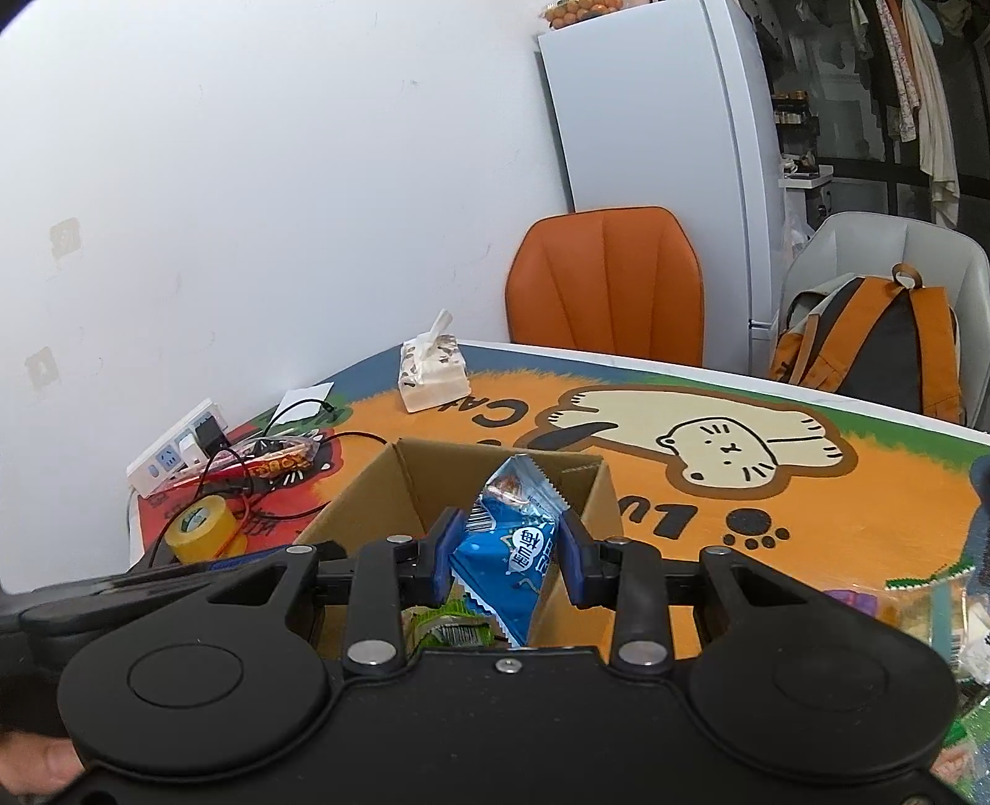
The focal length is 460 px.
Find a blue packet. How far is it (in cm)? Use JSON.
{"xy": [500, 563], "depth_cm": 12.4}
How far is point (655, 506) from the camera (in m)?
0.356
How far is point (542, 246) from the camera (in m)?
1.093
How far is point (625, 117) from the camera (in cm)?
95.0
